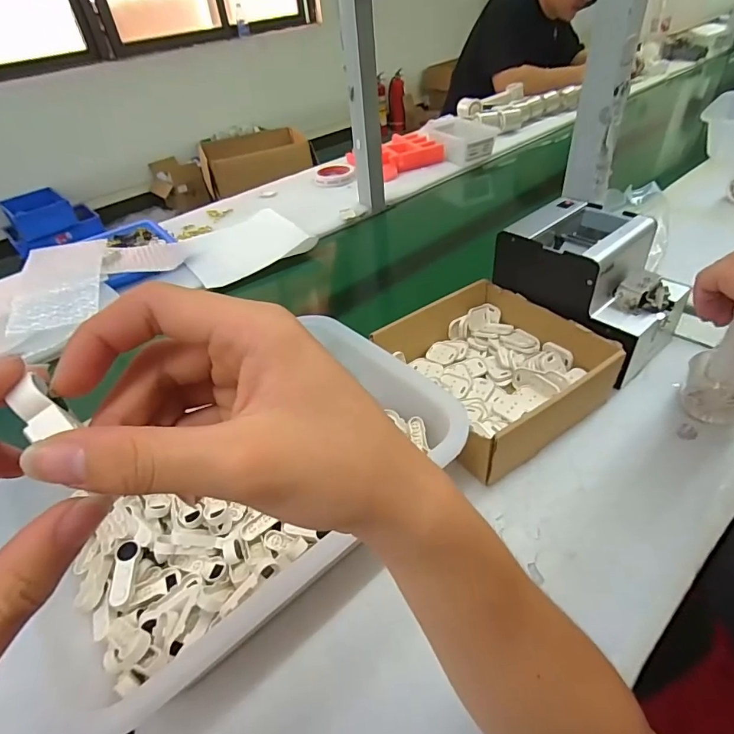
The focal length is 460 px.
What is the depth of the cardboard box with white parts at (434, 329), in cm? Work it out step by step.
Edges: (461, 465), (624, 349)
True size ≈ 22.5 cm
Size in the image = √((624 − 461)² + (465 − 349)²) = 200 px
Depth = focal length × true size ÷ size in the image = 460 × 22.5 ÷ 200 = 51.8 cm
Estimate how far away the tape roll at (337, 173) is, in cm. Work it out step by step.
Edges: (315, 174), (354, 175)
True size ≈ 9.4 cm
Size in the image = √((354 − 315)² + (175 − 174)²) = 39 px
Depth = focal length × true size ÷ size in the image = 460 × 9.4 ÷ 39 = 110.9 cm
